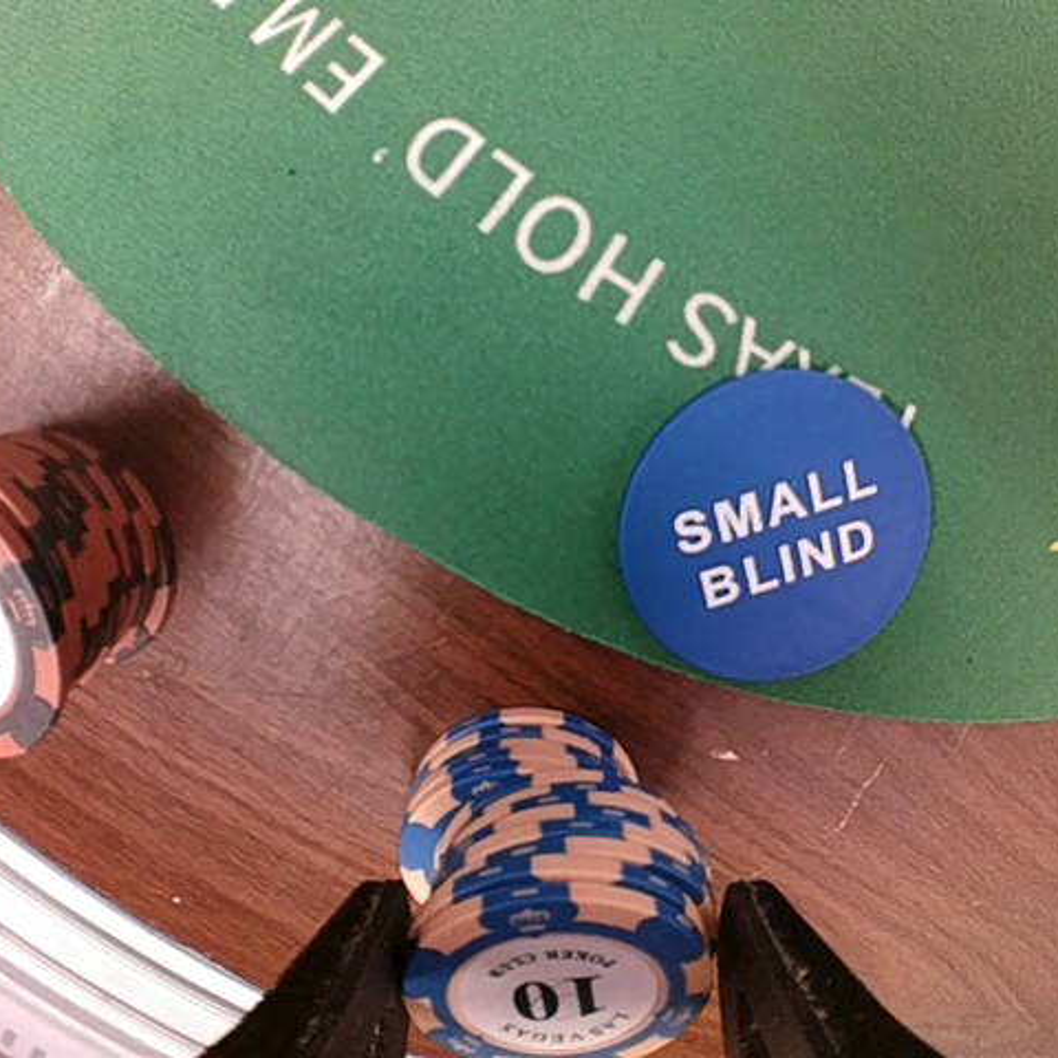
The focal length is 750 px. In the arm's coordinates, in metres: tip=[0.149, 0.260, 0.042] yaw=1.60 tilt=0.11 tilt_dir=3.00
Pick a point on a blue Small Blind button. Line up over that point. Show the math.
Blue Small Blind button: at (776, 525)
Spot straight below the gripper: (565, 924)
Error right in the picture ~ 0.032 m
Error up in the picture ~ 0.048 m
Picture right, in the arm's axes = (cos(yaw), sin(yaw)) = (cos(1.60), sin(1.60)) = (-0.029, 1.000)
Picture up, in the arm's axes = (-sin(yaw), cos(yaw)) = (-1.000, -0.029)
Move = error right * picture right + error up * picture up = 0.032 * (-0.029, 1.000) + 0.048 * (-1.000, -0.029) = (-0.049, 0.031) m
Target = tip + move = (0.149, 0.260) + (-0.049, 0.031) = (0.100, 0.291) m
Length of the move = sqrt((-0.049)**2 + 0.031**2) = 0.058 m
Lined up before moving (within 0.02 m)? 0.058 >= 0.02, so no
